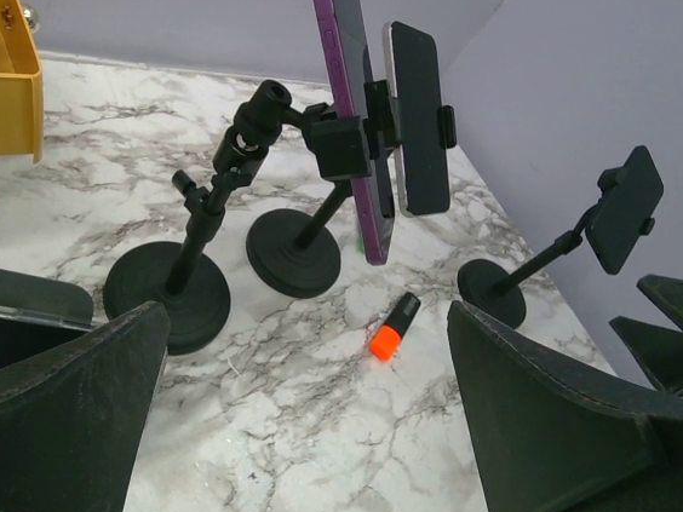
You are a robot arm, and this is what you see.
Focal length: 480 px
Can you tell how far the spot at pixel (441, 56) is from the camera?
about 87.6 cm
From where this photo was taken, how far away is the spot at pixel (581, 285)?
about 77.7 cm
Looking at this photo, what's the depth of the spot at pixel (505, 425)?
about 10.2 cm
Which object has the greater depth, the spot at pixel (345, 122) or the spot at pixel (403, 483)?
the spot at pixel (403, 483)
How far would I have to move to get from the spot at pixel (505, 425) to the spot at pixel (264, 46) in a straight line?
about 67.7 cm
